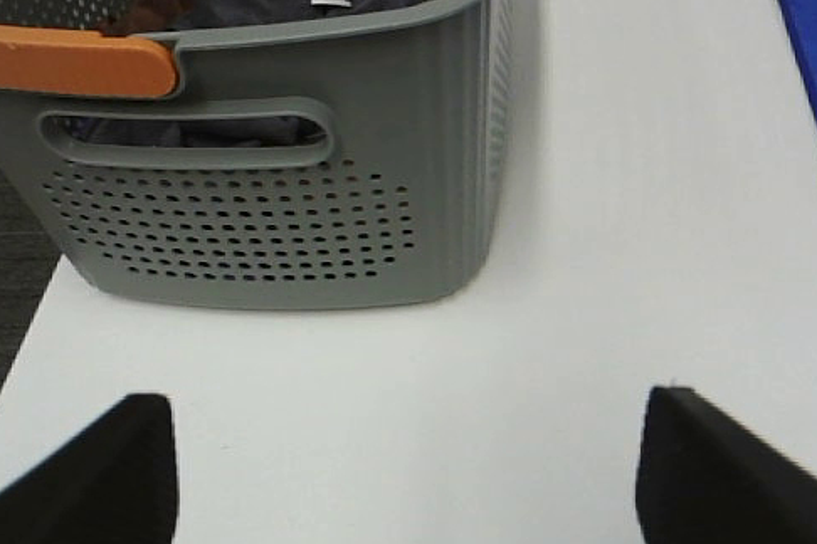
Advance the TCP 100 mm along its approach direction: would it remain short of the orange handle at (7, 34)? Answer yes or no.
Yes.
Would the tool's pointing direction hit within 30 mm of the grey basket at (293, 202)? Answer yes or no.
No.
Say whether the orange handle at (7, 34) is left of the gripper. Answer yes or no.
Yes.
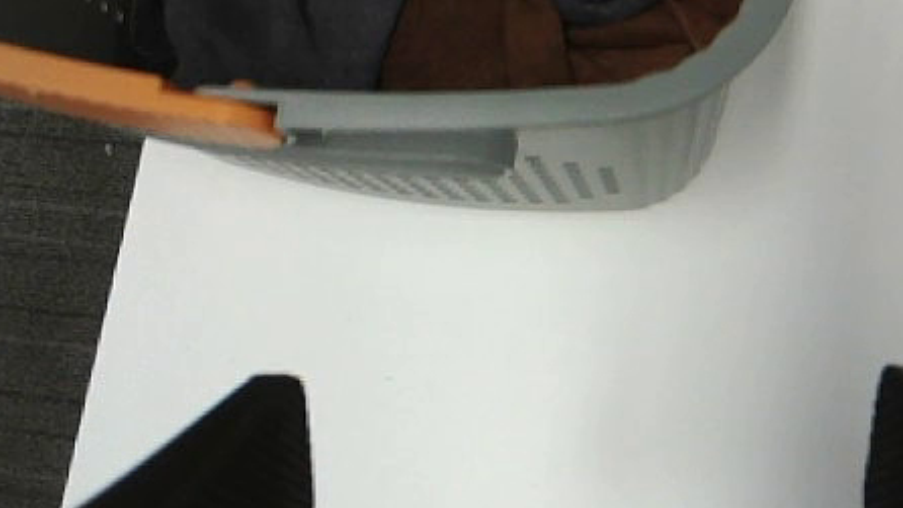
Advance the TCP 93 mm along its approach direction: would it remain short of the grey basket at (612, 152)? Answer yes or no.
Yes.
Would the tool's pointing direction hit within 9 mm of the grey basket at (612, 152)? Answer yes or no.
No.
